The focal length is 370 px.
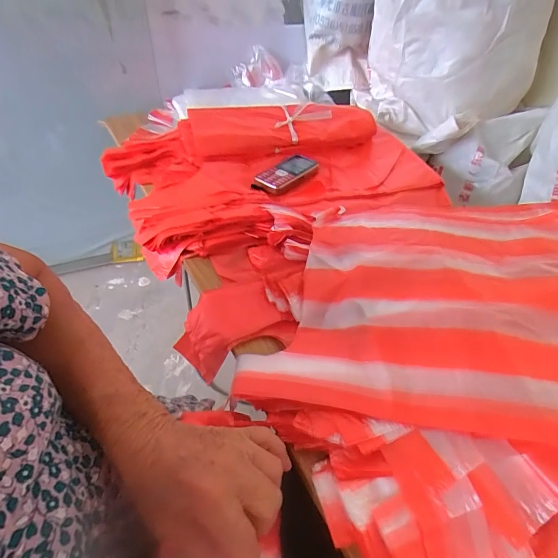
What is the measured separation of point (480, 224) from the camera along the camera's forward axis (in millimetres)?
466

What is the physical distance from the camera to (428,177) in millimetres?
615

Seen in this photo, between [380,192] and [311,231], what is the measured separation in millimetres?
200

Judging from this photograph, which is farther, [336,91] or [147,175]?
[336,91]

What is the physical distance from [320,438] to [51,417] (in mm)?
207

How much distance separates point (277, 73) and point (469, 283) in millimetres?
763

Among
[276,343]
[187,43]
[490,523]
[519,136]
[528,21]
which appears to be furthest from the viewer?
[187,43]

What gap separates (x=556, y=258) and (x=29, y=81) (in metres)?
1.166

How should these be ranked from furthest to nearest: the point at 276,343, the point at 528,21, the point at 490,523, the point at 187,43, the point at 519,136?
the point at 187,43 → the point at 519,136 → the point at 528,21 → the point at 276,343 → the point at 490,523

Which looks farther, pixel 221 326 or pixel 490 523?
pixel 221 326

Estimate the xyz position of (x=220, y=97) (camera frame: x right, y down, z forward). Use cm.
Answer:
(-13.9, -43.1, 87.2)

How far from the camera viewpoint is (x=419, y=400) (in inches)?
12.38

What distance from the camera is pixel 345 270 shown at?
43.0 centimetres

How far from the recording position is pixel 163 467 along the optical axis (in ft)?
0.840

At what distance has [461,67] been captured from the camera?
0.674 m

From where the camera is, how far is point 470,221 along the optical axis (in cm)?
47.3

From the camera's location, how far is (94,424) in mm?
282

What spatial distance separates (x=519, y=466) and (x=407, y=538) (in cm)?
10.6

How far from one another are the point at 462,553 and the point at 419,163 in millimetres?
563

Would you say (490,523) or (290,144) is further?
(290,144)

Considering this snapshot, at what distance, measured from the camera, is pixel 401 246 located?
435mm

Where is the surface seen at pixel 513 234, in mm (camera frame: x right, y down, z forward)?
(282, -54, 440)

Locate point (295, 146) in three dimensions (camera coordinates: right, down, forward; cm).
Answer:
(3.0, -24.6, 67.8)
